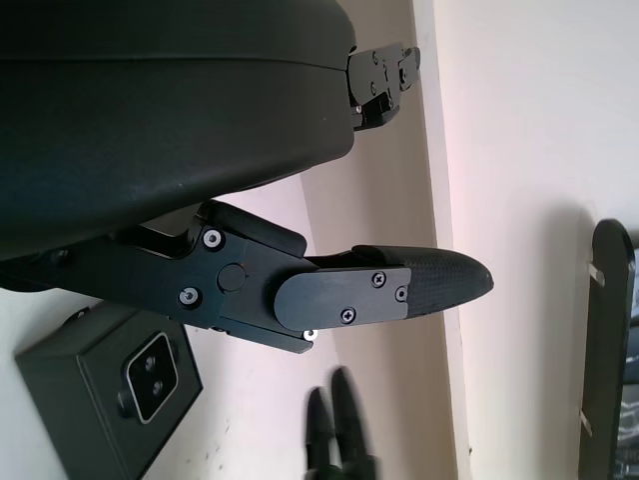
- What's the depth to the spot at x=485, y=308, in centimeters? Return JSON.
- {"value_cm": 57.8}
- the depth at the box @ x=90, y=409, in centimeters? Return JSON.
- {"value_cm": 16.8}
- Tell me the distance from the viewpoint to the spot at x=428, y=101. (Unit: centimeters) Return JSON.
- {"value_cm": 43.8}
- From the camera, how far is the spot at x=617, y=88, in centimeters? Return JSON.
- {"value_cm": 46.8}
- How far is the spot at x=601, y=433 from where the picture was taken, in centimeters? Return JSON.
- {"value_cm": 59.4}
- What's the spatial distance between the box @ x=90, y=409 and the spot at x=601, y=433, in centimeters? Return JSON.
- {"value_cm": 71.8}
